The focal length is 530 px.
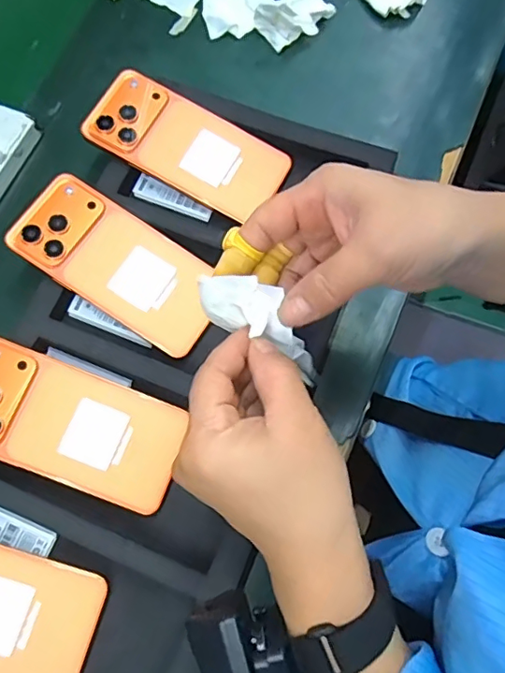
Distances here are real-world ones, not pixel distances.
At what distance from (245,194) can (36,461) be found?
25.8 cm

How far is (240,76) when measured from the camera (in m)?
0.501

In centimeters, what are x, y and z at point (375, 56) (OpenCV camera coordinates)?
(11.7, -26.6, 51.0)

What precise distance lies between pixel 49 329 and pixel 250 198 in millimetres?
188

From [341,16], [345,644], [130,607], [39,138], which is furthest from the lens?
[341,16]

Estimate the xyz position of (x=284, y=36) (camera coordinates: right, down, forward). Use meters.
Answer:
(0.031, -0.286, 0.508)

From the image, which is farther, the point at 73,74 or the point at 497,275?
the point at 73,74

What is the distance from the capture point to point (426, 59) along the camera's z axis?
1.664 feet

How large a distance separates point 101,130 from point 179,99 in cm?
7.2

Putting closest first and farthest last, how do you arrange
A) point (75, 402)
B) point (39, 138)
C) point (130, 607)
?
point (130, 607) → point (75, 402) → point (39, 138)

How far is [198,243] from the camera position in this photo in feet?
1.362

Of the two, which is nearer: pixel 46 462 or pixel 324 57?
pixel 46 462

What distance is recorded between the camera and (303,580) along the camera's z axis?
24.9cm

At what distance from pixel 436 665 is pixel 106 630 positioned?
200mm

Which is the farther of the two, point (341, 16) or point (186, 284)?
point (341, 16)

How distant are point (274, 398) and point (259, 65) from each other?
0.383 m

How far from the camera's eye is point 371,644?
0.242 m

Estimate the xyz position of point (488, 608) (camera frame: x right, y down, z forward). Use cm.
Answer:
(9.8, 11.3, 21.9)

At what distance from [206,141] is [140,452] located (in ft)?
0.844

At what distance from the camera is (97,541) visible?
339 millimetres

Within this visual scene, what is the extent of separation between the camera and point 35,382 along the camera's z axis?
1.216 feet

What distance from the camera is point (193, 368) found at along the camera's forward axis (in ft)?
1.278

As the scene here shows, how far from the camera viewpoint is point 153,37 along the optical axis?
519 millimetres
